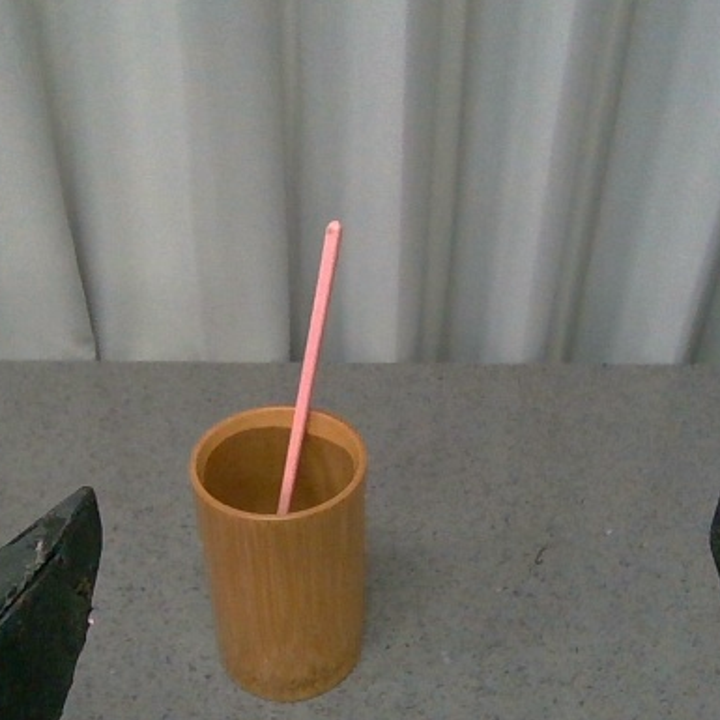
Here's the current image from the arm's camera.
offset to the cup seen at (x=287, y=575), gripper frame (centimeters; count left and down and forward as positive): [2.8, 18.5, 15.8]
